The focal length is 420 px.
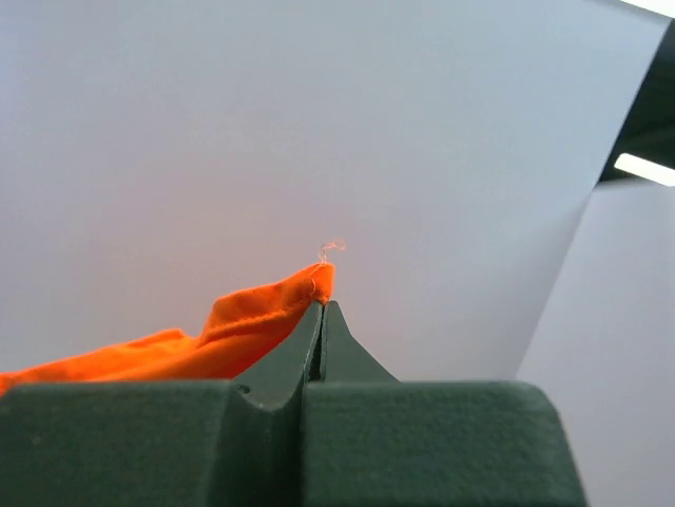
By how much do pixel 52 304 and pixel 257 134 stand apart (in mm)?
525

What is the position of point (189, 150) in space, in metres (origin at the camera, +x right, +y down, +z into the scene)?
(-0.268, -0.189, 0.741)

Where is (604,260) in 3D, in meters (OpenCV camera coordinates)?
(0.393, 0.006, 0.613)

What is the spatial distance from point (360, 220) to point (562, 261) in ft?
1.18

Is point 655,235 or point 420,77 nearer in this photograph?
point 655,235

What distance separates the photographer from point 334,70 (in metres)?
0.70

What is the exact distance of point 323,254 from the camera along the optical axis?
0.75 metres

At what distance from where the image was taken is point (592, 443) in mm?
520

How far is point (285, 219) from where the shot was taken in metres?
0.75

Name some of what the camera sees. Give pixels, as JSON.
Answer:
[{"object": "shirt", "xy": [254, 317]}]

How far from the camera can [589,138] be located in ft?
2.25

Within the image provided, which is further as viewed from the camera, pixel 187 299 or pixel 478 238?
pixel 187 299

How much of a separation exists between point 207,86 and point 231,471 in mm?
780

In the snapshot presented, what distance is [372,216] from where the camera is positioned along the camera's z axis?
741mm

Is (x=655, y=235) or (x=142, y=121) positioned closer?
(x=655, y=235)

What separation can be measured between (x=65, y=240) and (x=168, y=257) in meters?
0.20

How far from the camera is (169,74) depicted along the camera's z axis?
719mm

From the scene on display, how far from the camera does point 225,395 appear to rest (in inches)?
1.50
